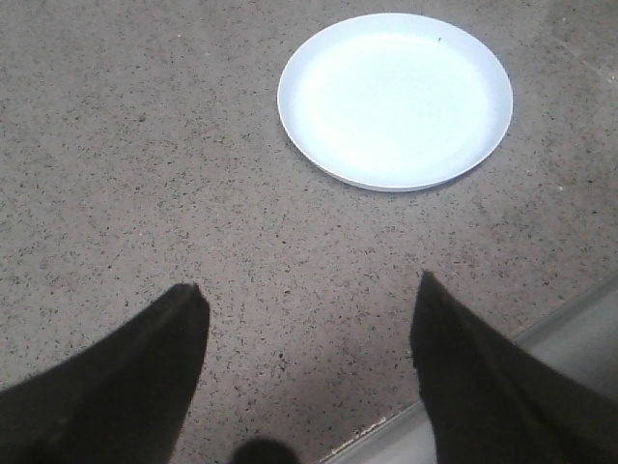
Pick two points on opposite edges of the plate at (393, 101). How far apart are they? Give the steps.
Physical size ≈ 18.2 cm
Edges: (277, 102), (512, 102)
Apparent size = 512 - 277 = 235 px
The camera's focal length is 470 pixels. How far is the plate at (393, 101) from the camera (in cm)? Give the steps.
Depth = focal length · physical size / apparent size = 470 · 18.2 / 235 = 36.4 cm
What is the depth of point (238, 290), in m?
0.322
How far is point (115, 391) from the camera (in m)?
0.076
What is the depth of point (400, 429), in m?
0.273
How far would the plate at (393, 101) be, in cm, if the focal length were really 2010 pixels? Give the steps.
Depth = focal length · physical size / apparent size = 2010 · 18.2 / 235 = 155.7 cm
